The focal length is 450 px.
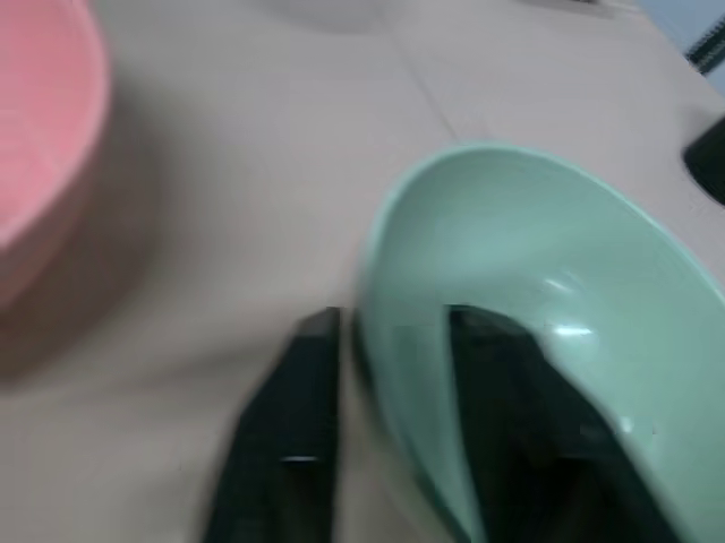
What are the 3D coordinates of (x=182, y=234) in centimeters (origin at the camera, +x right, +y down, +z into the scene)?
(-6.0, -1.3, 15.5)

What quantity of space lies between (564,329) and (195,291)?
134 millimetres

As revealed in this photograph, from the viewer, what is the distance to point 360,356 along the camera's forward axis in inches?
3.52

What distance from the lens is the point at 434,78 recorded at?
277mm

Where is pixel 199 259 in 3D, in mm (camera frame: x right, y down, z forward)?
(-53, -4, 153)

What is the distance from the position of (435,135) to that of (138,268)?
17.3 centimetres

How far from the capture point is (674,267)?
0.158 metres

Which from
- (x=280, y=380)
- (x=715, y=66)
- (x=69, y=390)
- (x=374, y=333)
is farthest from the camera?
(x=715, y=66)

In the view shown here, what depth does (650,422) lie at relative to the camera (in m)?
0.159

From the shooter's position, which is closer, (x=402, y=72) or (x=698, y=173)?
(x=402, y=72)

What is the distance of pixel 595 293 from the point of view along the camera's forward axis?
0.549 feet

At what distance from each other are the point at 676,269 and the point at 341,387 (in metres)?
0.143

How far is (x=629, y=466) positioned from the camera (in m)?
0.063

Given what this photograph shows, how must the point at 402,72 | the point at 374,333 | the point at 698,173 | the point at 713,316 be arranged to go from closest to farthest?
the point at 374,333 → the point at 713,316 → the point at 402,72 → the point at 698,173

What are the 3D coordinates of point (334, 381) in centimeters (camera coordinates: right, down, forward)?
(-0.3, 1.8, 7.2)

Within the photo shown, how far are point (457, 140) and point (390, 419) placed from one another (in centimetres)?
20.5

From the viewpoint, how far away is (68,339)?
12.5 cm

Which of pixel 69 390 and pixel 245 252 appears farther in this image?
pixel 245 252

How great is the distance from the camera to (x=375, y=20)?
28.4 cm

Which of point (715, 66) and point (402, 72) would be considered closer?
point (402, 72)

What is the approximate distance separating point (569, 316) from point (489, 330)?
0.335ft

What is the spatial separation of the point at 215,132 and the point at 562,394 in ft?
0.541

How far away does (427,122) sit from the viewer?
251 millimetres
